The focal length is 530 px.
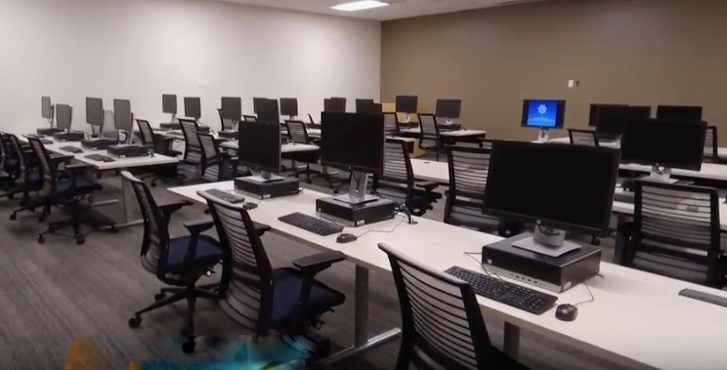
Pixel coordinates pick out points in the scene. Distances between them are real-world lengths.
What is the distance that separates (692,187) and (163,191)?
20.1ft

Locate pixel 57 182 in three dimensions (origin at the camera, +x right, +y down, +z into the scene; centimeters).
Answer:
(-283, -3, 493)

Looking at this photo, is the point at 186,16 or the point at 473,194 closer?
the point at 473,194

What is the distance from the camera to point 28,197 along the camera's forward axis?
6301 millimetres

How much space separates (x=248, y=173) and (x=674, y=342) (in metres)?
4.75

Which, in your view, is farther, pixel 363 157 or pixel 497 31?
pixel 497 31

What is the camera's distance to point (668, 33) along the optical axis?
8.45 metres

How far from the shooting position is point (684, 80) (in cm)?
837

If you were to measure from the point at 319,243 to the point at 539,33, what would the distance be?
29.1ft

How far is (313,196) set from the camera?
3.58 metres

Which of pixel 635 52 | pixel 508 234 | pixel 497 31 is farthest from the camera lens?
pixel 497 31

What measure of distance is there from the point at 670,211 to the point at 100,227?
4858 mm

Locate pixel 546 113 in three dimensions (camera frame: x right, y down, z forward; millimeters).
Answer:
(2593, -1009, 7555)

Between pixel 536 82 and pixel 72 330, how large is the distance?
9118 millimetres

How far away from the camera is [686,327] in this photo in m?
1.62

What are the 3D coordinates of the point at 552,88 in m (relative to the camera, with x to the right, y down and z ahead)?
(3.54, -1.81, 9.99)

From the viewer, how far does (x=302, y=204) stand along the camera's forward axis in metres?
3.35

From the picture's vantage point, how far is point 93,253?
15.0 feet

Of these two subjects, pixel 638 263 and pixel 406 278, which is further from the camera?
pixel 638 263

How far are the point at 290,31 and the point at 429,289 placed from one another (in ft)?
33.4

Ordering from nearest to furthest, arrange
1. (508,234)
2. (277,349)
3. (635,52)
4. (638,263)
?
(277,349), (638,263), (508,234), (635,52)

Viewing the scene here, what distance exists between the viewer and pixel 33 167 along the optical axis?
18.0 ft

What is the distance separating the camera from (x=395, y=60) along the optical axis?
41.8 feet
